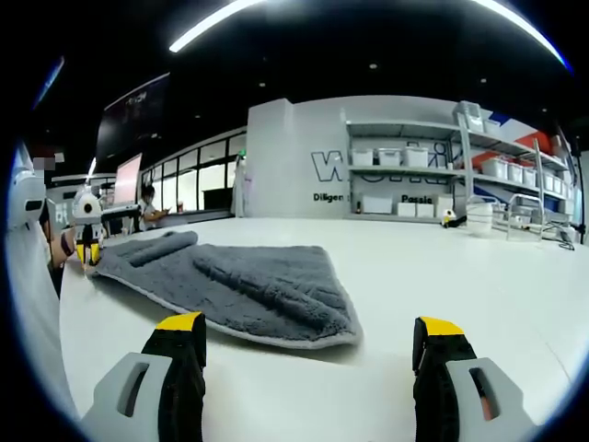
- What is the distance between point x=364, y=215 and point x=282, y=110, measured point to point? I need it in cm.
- approximately 204 cm
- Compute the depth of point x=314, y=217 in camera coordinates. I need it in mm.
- approximately 2893 mm
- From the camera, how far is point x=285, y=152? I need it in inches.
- approximately 107 in
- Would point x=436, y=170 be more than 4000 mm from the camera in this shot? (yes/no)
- no
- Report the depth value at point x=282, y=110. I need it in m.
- approximately 2.63 m
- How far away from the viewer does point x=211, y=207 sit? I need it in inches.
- approximately 160 in
